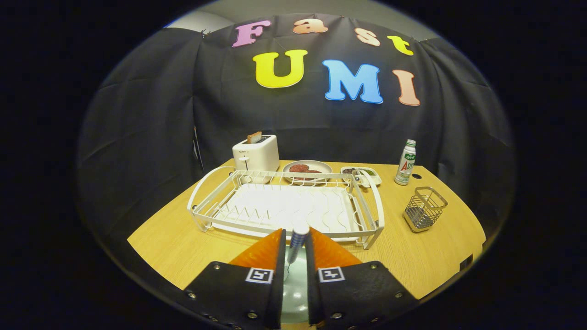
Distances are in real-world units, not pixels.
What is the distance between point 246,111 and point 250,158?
467 mm

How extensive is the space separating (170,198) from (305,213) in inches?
33.90

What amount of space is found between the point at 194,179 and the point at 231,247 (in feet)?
2.76

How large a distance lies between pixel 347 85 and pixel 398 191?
667 mm

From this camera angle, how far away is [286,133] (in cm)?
80.1

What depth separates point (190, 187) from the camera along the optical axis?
1.735ft

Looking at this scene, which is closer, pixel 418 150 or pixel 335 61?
pixel 335 61

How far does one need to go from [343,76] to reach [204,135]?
0.95m

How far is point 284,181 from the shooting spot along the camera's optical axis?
1.793 feet

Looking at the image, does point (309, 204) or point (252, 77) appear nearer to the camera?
point (309, 204)

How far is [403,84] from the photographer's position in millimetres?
599

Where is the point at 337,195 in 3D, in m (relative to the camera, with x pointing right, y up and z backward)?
(0.121, -0.088, -0.443)

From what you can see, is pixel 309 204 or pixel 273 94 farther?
pixel 273 94

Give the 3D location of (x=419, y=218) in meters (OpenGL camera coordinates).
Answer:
(0.316, -0.141, -0.274)

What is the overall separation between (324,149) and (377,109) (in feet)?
1.39

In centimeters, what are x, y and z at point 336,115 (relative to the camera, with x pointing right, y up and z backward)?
(21.2, 34.4, -74.5)

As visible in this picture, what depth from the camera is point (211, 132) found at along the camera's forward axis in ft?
2.68

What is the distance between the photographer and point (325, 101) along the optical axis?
2.357ft

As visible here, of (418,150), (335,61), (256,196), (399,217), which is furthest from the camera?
(418,150)

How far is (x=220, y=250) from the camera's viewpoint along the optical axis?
24.4 centimetres

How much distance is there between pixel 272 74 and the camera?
66.2cm

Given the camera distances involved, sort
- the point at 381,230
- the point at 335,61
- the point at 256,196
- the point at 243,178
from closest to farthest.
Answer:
the point at 381,230
the point at 256,196
the point at 243,178
the point at 335,61

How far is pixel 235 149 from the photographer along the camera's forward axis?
471 millimetres
